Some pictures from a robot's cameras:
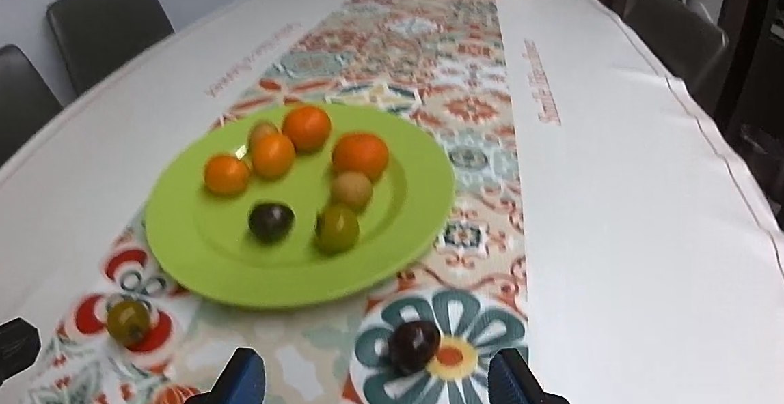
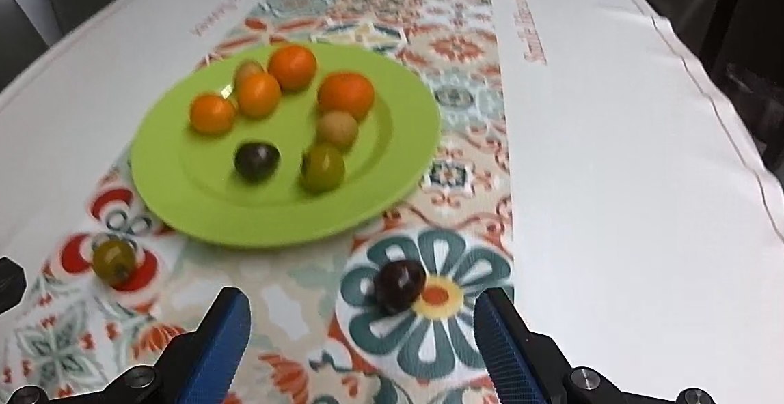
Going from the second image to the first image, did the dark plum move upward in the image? No.
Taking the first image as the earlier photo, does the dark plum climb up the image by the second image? Yes.
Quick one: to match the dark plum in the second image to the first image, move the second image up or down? Down.
